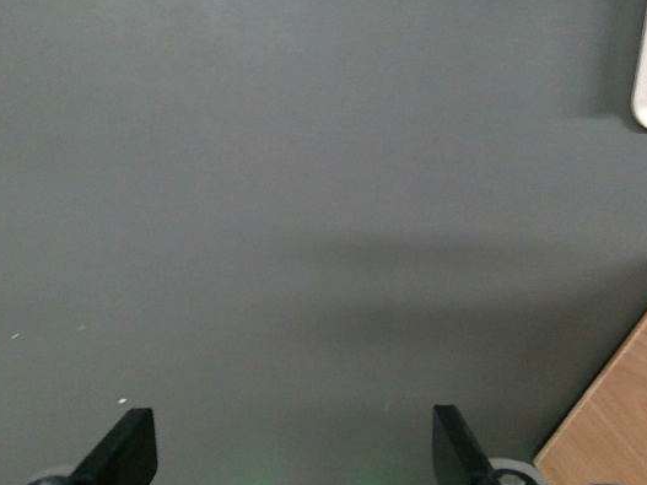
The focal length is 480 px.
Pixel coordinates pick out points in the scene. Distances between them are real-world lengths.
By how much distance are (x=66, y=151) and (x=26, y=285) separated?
17.0cm

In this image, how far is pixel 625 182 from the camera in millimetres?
535

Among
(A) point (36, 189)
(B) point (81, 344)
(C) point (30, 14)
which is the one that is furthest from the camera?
(B) point (81, 344)

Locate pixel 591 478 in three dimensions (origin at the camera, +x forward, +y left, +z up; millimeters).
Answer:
(527, -304, -268)

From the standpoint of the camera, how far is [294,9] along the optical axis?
0.483 meters

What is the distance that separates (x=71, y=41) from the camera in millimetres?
487

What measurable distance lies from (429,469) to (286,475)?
0.640ft

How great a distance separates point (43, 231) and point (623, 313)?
695mm

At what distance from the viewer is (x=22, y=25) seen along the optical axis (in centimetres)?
48.2

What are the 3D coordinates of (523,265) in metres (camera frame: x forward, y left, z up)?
(0.560, -0.237, -0.028)

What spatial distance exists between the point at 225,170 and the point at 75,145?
0.530 ft

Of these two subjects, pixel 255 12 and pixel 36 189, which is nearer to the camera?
pixel 255 12

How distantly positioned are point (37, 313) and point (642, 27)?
741 millimetres

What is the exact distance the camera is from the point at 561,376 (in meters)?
0.601

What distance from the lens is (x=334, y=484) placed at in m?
0.643

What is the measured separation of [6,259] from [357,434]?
47.9 centimetres

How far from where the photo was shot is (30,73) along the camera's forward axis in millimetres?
494

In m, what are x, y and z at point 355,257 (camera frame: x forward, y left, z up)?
(0.555, -0.037, -0.017)

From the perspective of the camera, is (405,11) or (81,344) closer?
(405,11)

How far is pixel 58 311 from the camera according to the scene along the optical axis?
567 mm

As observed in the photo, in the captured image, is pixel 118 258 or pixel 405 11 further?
pixel 118 258

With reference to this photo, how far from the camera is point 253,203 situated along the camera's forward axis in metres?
0.535

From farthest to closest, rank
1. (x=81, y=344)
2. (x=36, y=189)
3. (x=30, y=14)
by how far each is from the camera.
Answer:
(x=81, y=344)
(x=36, y=189)
(x=30, y=14)
